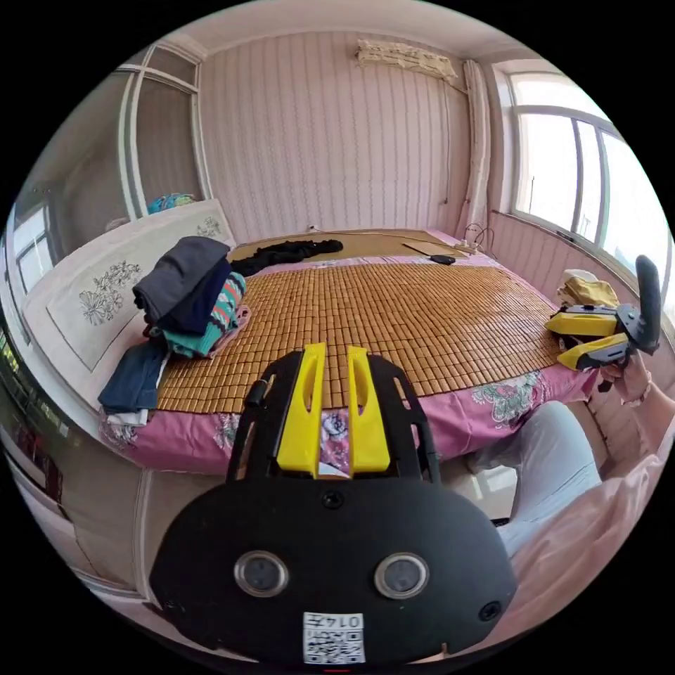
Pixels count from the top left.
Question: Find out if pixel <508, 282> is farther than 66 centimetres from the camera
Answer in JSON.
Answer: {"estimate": true}

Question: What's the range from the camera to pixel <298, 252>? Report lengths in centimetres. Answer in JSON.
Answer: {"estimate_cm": 133.6}

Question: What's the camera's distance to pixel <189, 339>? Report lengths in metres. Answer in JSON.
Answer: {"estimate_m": 0.516}

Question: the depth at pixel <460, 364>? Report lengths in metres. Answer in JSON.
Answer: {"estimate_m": 0.562}

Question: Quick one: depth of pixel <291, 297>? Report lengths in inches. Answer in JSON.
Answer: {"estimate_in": 35.9}

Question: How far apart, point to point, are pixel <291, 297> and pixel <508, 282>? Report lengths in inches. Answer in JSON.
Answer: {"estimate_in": 56.0}

